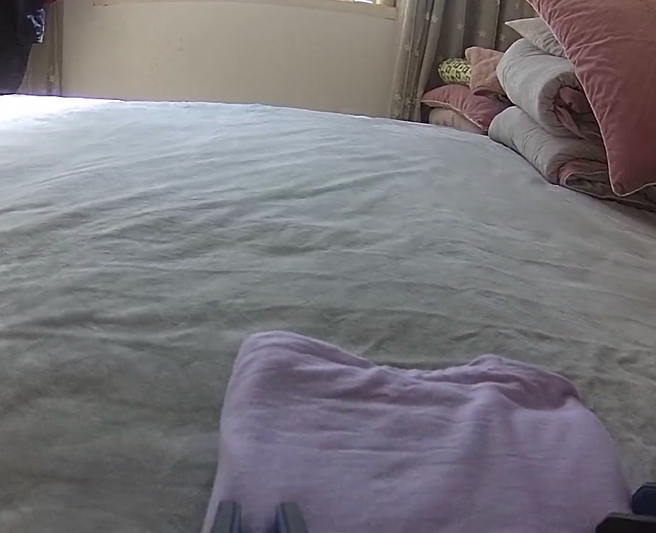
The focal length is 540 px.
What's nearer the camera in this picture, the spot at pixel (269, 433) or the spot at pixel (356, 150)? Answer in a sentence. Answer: The spot at pixel (269, 433) is closer to the camera.
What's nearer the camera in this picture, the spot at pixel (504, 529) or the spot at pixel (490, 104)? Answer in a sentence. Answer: The spot at pixel (504, 529) is closer to the camera.
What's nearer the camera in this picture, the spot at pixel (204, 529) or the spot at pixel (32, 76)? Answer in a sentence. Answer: The spot at pixel (204, 529) is closer to the camera.
